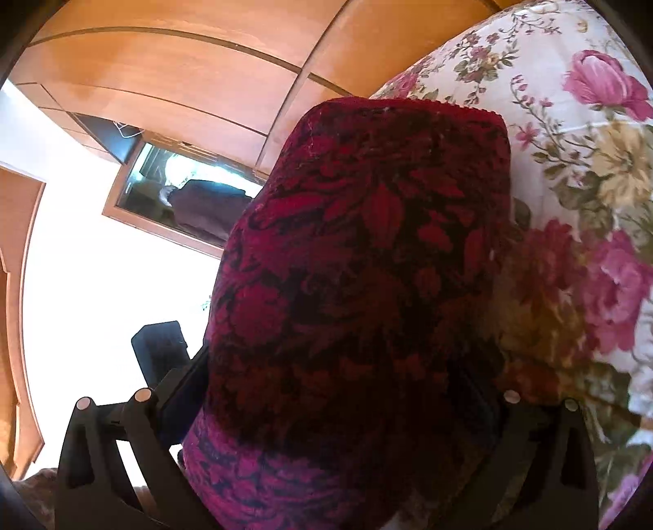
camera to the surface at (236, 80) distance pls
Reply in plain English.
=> The estimated depth of the surface at (236, 80) from the camera is 49.8 centimetres.
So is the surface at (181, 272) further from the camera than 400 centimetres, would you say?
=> nope
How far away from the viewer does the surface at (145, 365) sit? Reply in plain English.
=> The camera is separated from the surface at (145, 365) by 20.9 centimetres.
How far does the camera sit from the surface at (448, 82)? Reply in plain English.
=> The surface at (448, 82) sits 16.7 centimetres from the camera.
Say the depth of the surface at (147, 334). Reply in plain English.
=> From where the picture was taken, the surface at (147, 334) is about 23.1 centimetres away.
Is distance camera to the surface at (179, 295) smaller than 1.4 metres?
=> nope
